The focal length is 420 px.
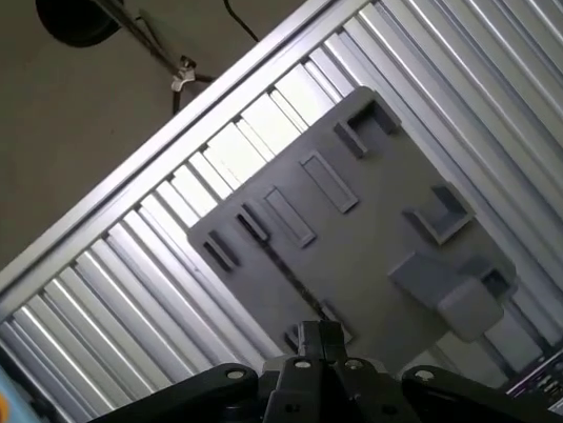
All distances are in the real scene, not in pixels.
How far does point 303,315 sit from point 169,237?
5.44 inches

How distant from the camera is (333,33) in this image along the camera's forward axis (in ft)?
1.209

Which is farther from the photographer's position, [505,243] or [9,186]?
[9,186]

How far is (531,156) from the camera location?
36.2 cm

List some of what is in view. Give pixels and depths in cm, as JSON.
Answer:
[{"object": "grey plate", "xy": [369, 240], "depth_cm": 36.1}, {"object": "tall grey post", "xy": [464, 298], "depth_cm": 22.5}]

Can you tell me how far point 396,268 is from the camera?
36.2 centimetres

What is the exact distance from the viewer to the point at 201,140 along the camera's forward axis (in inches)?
14.61

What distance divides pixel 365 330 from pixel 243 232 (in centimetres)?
13.9

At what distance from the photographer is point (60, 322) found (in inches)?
14.91

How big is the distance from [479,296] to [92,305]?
0.323 m

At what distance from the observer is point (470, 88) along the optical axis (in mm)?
362

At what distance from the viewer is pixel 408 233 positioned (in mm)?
360

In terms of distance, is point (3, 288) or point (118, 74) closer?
point (3, 288)

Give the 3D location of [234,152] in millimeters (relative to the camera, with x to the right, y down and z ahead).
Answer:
(-42, -52, 371)

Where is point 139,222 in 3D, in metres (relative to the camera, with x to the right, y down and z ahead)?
(-0.128, 0.010, 0.375)

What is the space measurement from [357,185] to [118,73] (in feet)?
3.245

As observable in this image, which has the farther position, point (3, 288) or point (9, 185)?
point (9, 185)

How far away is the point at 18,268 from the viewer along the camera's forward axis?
0.377 m
